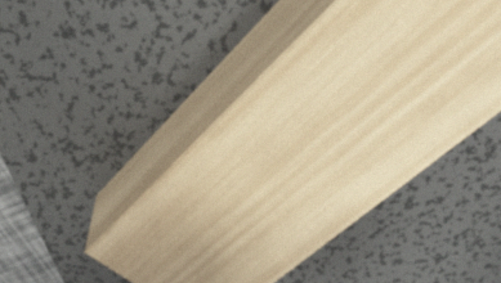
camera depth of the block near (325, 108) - 8.7 cm
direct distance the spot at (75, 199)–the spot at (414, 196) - 7.8 cm
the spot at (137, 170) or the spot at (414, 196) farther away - the spot at (414, 196)
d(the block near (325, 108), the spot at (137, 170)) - 3.9 cm
